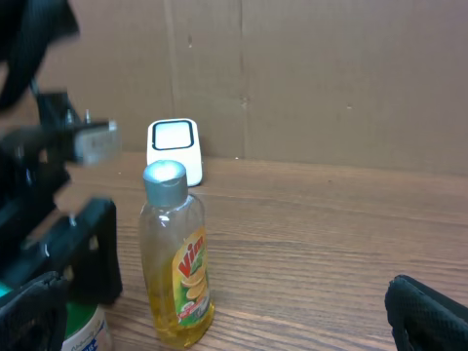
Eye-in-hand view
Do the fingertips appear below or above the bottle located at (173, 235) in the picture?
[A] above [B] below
[B] below
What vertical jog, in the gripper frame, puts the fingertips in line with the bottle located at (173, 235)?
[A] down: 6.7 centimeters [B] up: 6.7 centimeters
[A] down: 6.7 centimeters
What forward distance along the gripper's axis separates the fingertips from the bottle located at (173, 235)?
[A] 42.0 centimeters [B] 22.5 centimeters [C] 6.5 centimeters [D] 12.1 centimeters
[D] 12.1 centimeters
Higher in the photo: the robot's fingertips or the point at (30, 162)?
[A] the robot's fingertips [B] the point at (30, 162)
[B] the point at (30, 162)
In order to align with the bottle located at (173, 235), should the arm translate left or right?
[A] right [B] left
[B] left
